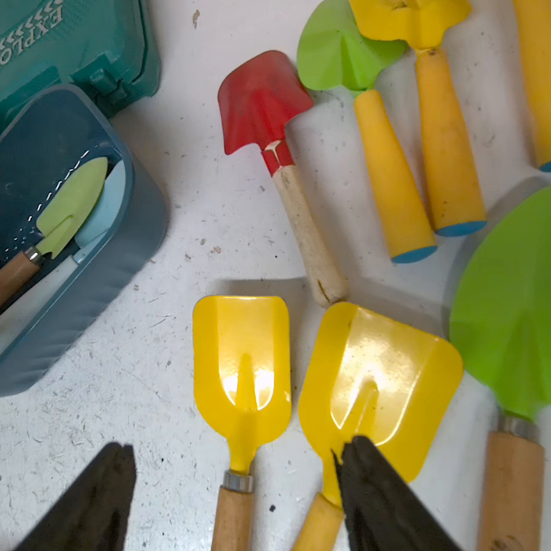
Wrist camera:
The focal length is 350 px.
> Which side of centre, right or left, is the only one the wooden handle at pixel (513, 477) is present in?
right
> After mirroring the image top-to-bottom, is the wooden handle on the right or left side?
right
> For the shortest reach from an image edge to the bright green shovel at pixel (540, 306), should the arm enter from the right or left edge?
right
